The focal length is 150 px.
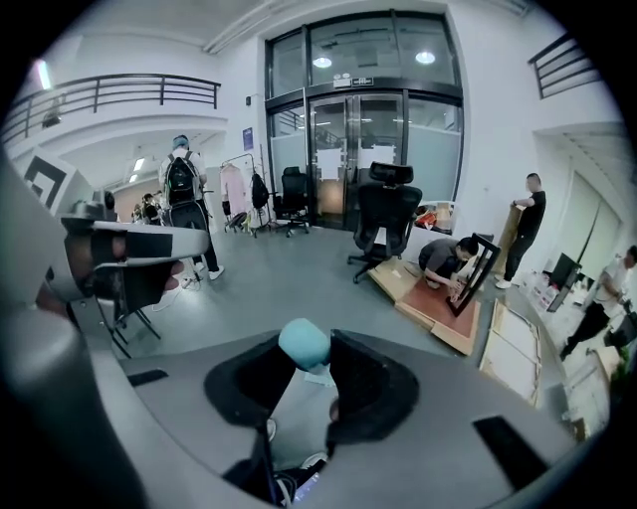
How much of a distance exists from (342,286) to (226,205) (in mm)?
2951

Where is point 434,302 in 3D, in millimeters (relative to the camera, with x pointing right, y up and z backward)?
(1106, -433, -1186)

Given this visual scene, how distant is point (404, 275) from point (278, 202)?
2.590m

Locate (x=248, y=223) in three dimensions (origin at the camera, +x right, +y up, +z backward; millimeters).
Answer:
(-1303, 638, -2638)

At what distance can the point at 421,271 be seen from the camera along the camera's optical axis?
1.624m

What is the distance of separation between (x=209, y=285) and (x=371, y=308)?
1767mm

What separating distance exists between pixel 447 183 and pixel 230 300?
3.312 meters

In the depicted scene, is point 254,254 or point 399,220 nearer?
point 399,220

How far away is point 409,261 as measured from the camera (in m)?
1.771

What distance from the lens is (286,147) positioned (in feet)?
8.011

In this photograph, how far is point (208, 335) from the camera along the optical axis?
0.994 m

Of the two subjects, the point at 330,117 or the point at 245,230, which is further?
the point at 245,230

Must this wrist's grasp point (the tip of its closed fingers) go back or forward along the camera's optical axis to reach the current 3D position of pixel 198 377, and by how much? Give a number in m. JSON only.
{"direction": "back", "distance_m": 0.058}

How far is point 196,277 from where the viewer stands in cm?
160.9

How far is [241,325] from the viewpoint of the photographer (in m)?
1.109

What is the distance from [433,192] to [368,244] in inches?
68.97

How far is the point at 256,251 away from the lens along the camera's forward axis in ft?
7.243

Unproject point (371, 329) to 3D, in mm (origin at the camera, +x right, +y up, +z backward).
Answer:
(420, -565, -1068)

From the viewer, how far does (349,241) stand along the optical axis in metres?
2.420

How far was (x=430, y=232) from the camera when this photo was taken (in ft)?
5.373

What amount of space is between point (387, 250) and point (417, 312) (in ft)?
1.997

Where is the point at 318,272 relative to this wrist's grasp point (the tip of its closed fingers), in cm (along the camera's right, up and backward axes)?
(0.9, -12.9, -161.3)

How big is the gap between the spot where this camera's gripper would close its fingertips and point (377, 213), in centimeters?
126.6

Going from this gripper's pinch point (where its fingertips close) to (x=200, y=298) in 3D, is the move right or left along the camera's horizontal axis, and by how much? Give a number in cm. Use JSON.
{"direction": "left", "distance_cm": 124.2}

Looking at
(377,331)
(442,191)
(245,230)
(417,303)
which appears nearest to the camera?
(377,331)

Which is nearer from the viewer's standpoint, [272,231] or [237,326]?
[237,326]

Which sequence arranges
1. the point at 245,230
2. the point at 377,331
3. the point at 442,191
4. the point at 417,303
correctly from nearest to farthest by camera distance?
the point at 377,331 → the point at 417,303 → the point at 442,191 → the point at 245,230
